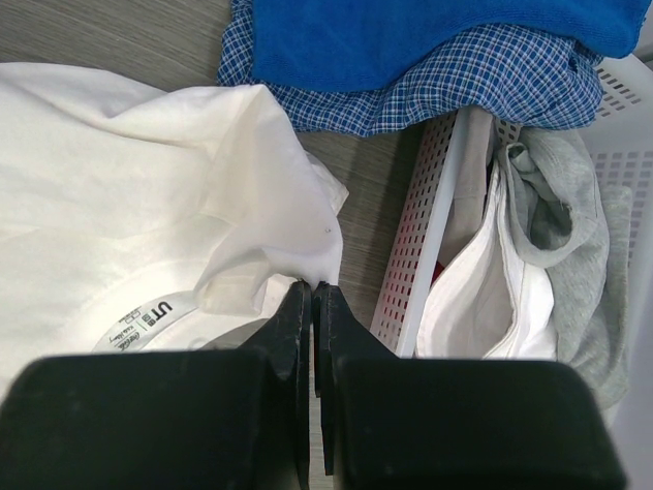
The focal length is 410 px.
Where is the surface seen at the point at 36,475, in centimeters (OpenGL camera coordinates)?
(-2.1, -1.6, -2.9)

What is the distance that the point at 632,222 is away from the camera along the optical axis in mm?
403

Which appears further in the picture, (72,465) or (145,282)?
(145,282)

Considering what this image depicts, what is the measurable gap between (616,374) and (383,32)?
325 mm

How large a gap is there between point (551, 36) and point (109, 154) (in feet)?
0.953

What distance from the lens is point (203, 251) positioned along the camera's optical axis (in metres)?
0.318

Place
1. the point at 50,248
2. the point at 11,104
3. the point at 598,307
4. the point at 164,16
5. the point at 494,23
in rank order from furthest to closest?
1. the point at 598,307
2. the point at 164,16
3. the point at 50,248
4. the point at 494,23
5. the point at 11,104

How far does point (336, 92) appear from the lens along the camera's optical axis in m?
0.296

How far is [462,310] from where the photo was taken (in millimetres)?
308

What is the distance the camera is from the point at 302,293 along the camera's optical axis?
0.422 feet

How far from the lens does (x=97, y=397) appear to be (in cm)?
3.2

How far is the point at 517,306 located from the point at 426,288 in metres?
0.065

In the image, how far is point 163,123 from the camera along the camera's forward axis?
25.4 centimetres

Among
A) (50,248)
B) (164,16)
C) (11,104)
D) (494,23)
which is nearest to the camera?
(11,104)

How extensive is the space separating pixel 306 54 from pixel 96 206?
17.4 centimetres

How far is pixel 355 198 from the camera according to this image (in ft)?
1.215

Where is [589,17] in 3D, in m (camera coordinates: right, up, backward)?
(0.171, 0.148, -0.260)

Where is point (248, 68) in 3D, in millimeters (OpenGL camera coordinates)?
(-56, 126, -288)

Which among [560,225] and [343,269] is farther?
[343,269]

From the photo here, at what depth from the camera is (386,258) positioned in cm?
38.8

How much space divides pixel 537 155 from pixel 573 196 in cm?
3.9

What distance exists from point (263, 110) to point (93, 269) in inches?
6.69
